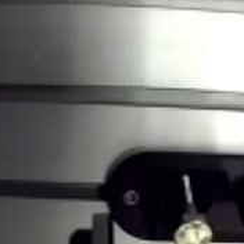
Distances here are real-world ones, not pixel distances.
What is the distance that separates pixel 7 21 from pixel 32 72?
29mm

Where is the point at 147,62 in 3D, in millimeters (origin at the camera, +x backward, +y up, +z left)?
(-264, 29, -13)

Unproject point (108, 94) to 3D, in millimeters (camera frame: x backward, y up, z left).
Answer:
(-272, 14, 7)

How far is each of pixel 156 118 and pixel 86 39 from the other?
0.172 feet

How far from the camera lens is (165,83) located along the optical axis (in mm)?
265

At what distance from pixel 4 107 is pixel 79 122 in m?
0.039

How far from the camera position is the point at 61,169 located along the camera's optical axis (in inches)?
10.64

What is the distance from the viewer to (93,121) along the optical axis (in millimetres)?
267

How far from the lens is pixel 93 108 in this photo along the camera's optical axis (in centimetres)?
26.6

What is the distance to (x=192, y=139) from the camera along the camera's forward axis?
269 mm

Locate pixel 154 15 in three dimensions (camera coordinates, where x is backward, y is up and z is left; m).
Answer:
(-0.260, 0.053, -0.016)

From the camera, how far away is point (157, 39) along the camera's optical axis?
0.262m

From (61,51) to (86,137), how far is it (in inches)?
1.77

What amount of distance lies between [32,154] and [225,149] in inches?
3.88

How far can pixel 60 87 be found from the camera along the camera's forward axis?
272 mm

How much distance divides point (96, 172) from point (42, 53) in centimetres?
6.6

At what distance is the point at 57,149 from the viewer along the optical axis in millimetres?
269

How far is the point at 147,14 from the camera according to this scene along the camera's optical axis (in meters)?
0.260
